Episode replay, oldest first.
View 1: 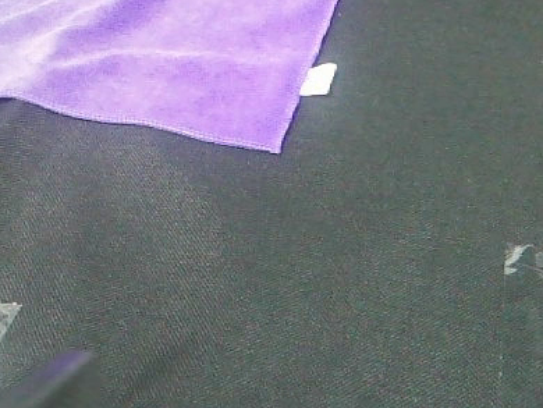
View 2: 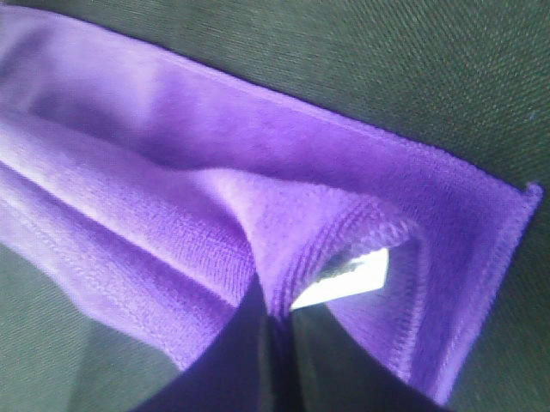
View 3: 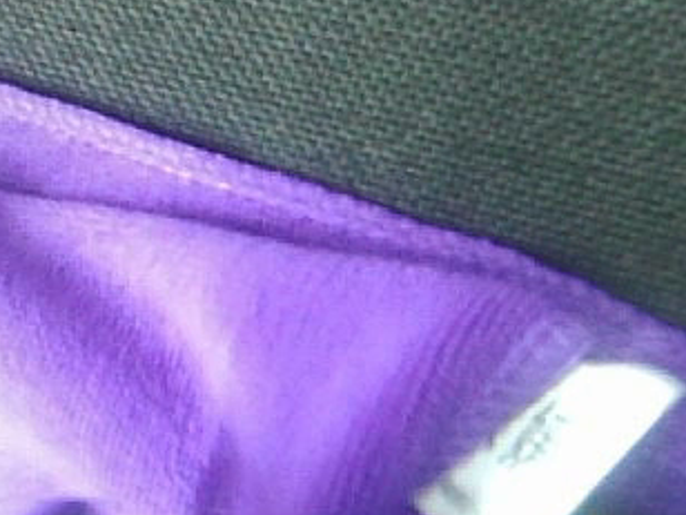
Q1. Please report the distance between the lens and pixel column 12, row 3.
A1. 0.154 m

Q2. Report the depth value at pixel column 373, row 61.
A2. 0.136 m

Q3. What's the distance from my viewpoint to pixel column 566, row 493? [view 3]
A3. 0.117 m

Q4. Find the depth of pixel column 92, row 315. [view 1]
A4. 0.364 m

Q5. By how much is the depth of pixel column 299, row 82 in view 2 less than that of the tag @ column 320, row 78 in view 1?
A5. 0.267 m

